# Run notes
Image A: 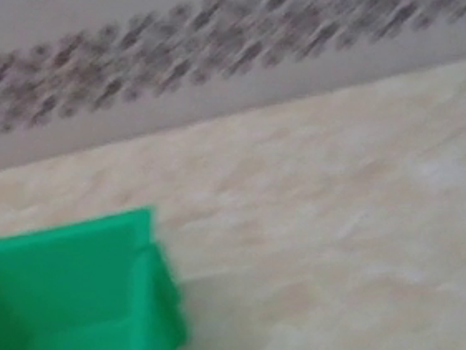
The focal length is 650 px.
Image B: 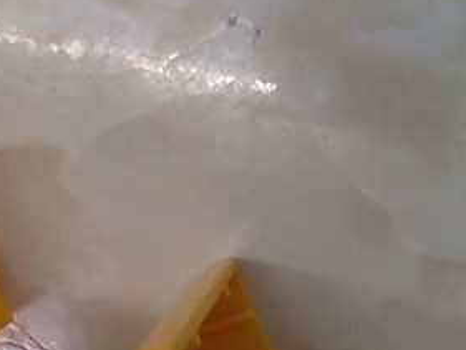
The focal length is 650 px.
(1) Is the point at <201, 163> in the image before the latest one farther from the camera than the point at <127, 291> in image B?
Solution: yes
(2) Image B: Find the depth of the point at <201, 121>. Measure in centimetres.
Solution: around 8.9 centimeters
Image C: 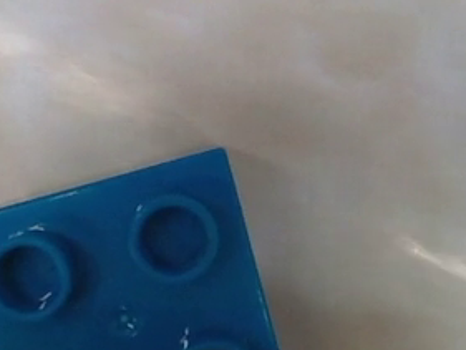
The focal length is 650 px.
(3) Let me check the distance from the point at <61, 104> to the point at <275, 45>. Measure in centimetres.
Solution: around 3.1 centimeters
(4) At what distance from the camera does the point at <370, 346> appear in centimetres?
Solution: around 9.3 centimeters
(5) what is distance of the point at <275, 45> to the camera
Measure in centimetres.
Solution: around 9.1 centimeters
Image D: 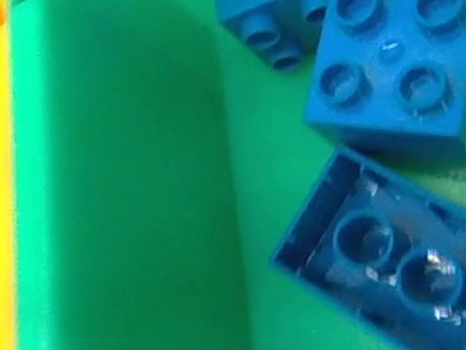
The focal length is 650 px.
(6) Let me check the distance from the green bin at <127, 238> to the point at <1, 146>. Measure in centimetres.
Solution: around 3.1 centimeters
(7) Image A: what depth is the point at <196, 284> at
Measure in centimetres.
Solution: around 41.8 centimeters
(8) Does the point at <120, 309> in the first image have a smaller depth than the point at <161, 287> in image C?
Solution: no
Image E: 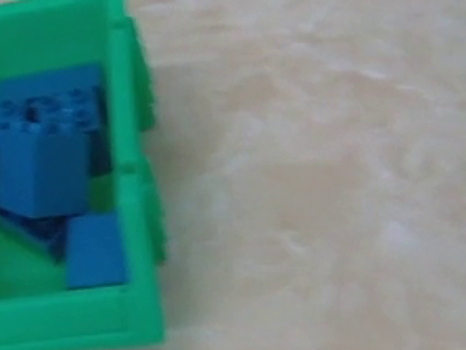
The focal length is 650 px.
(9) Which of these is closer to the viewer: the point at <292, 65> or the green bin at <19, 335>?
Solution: the green bin at <19, 335>
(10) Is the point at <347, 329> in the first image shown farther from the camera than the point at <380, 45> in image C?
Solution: yes
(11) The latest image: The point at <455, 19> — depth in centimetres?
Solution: around 40.7 centimeters
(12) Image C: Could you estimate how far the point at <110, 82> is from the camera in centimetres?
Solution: around 9.2 centimeters
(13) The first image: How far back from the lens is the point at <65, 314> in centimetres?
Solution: around 39.3 centimeters
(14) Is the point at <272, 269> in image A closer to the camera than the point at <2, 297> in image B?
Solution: no
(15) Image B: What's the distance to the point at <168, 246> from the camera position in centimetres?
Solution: around 9.3 centimeters
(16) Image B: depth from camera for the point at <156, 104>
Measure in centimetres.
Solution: around 9.0 centimeters
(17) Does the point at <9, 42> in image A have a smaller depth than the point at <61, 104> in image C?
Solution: no
